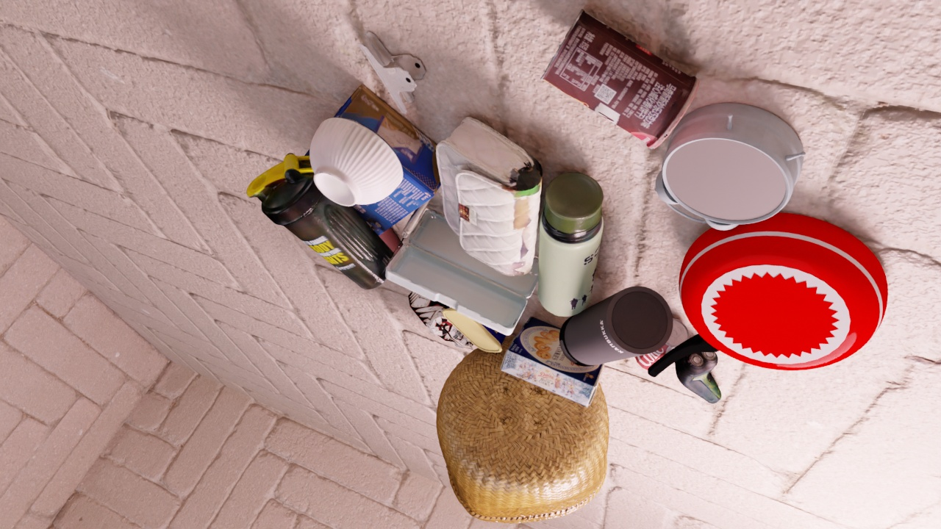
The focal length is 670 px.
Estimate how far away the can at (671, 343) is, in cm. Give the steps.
Opposite edges: (641, 367), (683, 324)
Real span parallel to the image plane ≈ 8.6 cm
Span in the image = √((683 − 641)² + (367 − 324)²) = 60 px
Depth = focal length × real span / span in the image = 670 × 8.6 / 60 = 96.0 cm
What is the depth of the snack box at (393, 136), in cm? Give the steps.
Opposite edges: (339, 108), (423, 204)
Real span parallel to the image plane ≈ 17.3 cm
Span in the image = √((423 − 339)² + (204 − 108)²) = 128 px
Depth = focal length × real span / span in the image = 670 × 17.3 / 128 = 90.6 cm
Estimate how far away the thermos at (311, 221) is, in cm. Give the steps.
Opposite edges: (271, 167), (378, 286)
Real span parallel to the image plane ≈ 21.9 cm
Span in the image = √((378 − 271)² + (286 − 167)²) = 160 px
Depth = focal length × real span / span in the image = 670 × 21.9 / 160 = 91.7 cm
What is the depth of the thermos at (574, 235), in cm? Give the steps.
Opposite edges: (575, 171), (563, 317)
Real span parallel to the image plane ≈ 18.5 cm
Span in the image = √((575 − 563)² + (317 − 171)²) = 146 px
Depth = focal length × real span / span in the image = 670 × 18.5 / 146 = 84.9 cm
